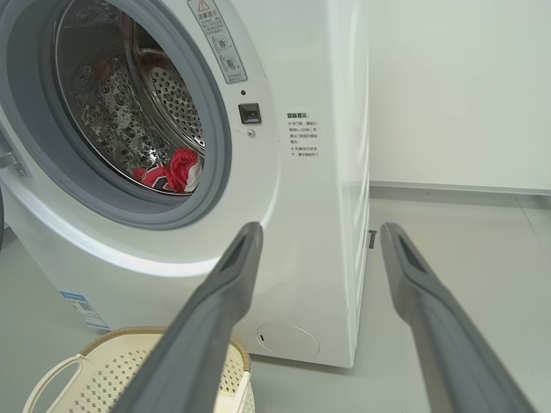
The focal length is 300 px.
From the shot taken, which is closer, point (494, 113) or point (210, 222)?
point (210, 222)

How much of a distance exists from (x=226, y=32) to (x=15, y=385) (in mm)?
761

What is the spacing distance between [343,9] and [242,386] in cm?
41.7

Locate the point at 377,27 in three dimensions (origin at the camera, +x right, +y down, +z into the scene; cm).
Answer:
(23.7, -41.9, 67.2)

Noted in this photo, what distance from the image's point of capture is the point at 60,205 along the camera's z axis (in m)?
0.49

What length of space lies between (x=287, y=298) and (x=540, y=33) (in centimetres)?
75.6

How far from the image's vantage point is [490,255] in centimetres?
68.3

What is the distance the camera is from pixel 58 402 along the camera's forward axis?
42.7 cm

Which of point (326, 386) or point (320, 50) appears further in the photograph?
point (326, 386)

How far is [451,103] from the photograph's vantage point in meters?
0.71

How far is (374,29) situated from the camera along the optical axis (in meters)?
0.68

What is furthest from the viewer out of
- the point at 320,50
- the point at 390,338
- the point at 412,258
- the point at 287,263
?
the point at 390,338

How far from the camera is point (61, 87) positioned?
0.46 meters

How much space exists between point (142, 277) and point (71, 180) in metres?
0.17

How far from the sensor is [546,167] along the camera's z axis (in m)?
0.71

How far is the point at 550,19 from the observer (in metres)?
0.55

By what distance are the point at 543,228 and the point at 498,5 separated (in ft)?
1.85

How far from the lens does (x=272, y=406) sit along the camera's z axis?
487 millimetres

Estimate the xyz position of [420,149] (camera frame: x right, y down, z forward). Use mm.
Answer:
(403, -158, 799)

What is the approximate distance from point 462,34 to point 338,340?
0.69 m

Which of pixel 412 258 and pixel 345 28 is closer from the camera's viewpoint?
pixel 412 258

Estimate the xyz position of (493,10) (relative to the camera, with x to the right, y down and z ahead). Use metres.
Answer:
(0.462, -0.419, 0.576)

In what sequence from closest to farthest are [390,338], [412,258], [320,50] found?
[412,258]
[320,50]
[390,338]
